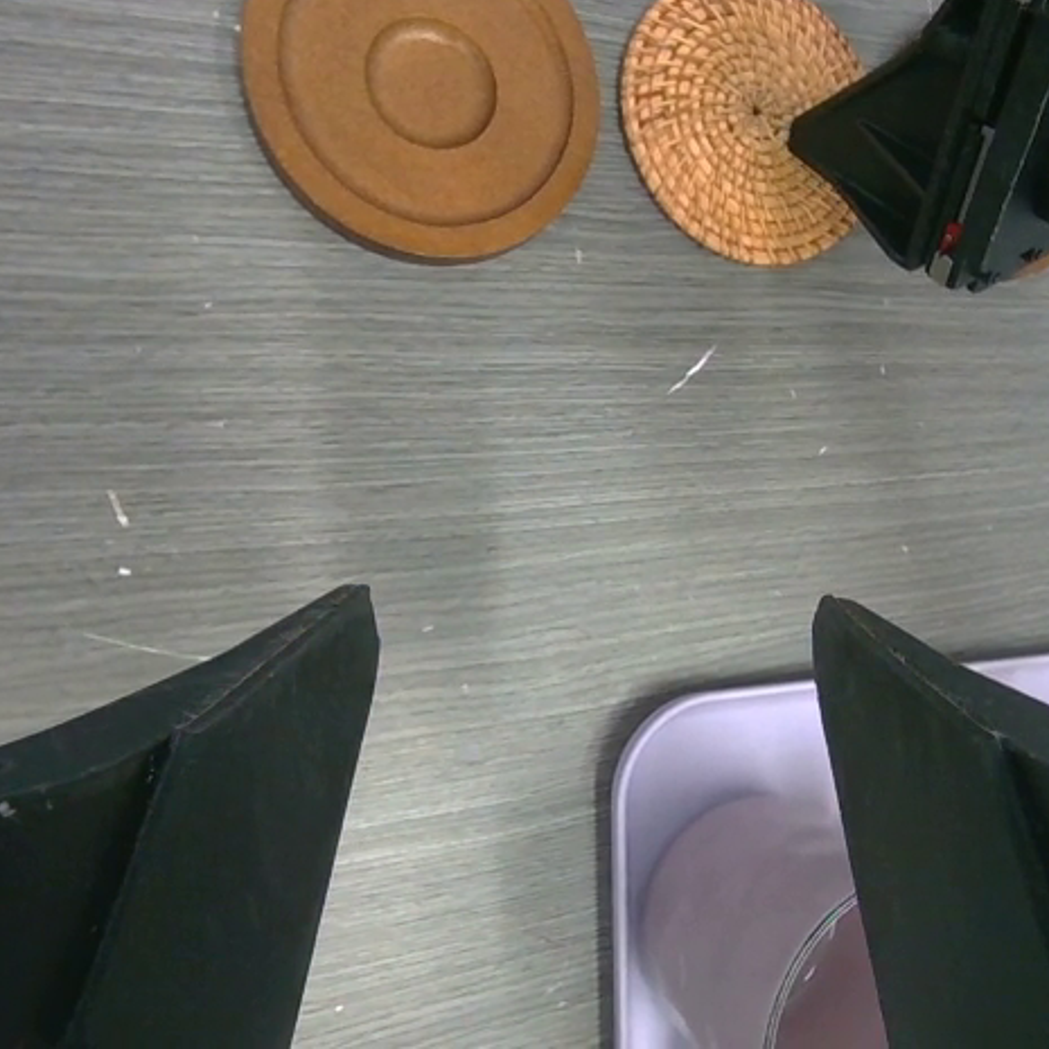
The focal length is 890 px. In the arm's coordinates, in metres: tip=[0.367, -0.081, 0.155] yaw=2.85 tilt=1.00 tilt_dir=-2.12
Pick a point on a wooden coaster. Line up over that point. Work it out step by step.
Wooden coaster: at (420, 95)
Going straight down, the gripper lands at: (430, 592)
Gap right in the picture ≈ -0.010 m
Gap up in the picture ≈ 0.152 m
Picture right, in the arm's axes = (cos(yaw), sin(yaw)) = (cos(2.85), sin(2.85)) = (-0.958, 0.287)
Picture up, in the arm's axes = (-sin(yaw), cos(yaw)) = (-0.287, -0.958)
Move = gap right × picture right + gap up × picture up = -0.010 × (-0.958, 0.287) + 0.152 × (-0.287, -0.958) = (-0.034, -0.148) m
New position = tip + move = (0.367, -0.081) + (-0.034, -0.148) = (0.333, -0.229) m
Distance to move = √((-0.034)² + (-0.148)²) = 0.152 m
Lined up before the move (within 0.02 m)? 0.152 ≥ 0.02, so no
